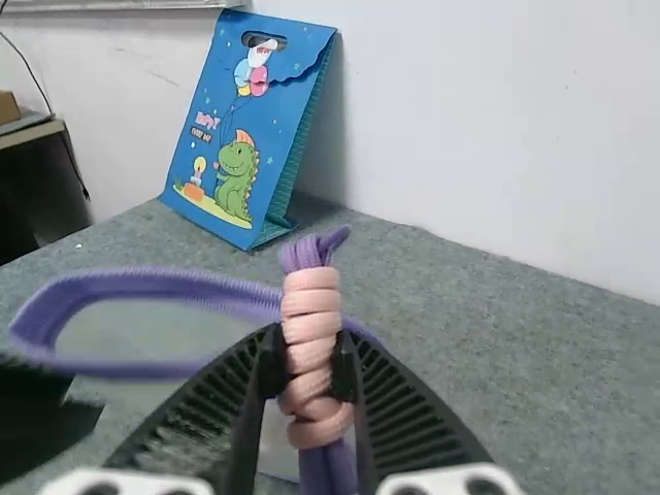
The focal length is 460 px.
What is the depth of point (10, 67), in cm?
115.7
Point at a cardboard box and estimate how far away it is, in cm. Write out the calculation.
Pixel: (10, 112)
Edge pixels: (10, 92), (10, 121)
Apparent size = 121 - 92 = 29 px
Physical size ≈ 6.8 cm
Depth = focal length · physical size / apparent size = 460 · 6.8 / 29 = 107.9 cm
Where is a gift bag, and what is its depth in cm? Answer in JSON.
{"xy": [234, 165], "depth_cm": 57.0}
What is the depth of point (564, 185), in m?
0.435
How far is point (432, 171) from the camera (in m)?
0.515
